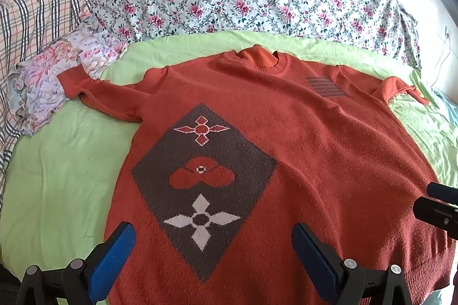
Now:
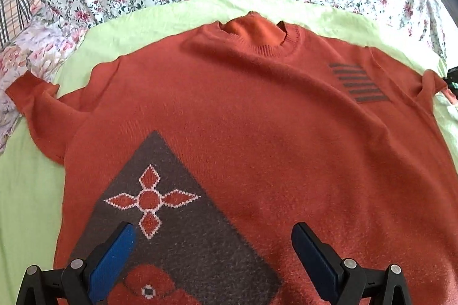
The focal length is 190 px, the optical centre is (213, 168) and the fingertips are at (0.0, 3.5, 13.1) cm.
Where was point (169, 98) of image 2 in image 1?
[208, 89]
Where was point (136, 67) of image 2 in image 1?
[181, 73]
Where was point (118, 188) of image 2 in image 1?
[182, 124]
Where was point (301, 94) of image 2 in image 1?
[284, 91]
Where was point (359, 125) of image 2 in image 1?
[320, 105]
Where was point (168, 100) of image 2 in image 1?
[207, 89]
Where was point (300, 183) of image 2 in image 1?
[282, 127]
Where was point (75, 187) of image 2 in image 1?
[150, 124]
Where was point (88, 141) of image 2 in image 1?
[157, 105]
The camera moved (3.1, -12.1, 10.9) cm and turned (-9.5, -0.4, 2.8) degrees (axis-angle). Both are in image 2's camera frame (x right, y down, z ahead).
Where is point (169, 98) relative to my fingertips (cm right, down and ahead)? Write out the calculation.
Same point in image 1: (208, 89)
Lens distortion: too large to triangulate
Depth ≈ 18.4 cm
Right of the camera ≈ -4.6 cm
Down from the camera ≈ -7.3 cm
From the fingertips = (right, down, depth) − fingertips = (-4.6, -7.3, 18.4) − (0.0, 3.5, 13.1) = (-4.6, -10.8, 5.3) cm
Is that point where the fingertips would close? no
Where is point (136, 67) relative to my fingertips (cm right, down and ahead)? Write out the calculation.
Same point in image 1: (181, 73)
Lens distortion: too large to triangulate
Depth ≈ 22.8 cm
Right of the camera ≈ -11.1 cm
Down from the camera ≈ -14.5 cm
From the fingertips = (right, down, depth) − fingertips = (-11.1, -14.5, 22.8) − (0.0, 3.5, 13.1) = (-11.1, -18.0, 9.7) cm
Is that point where the fingertips would close? no
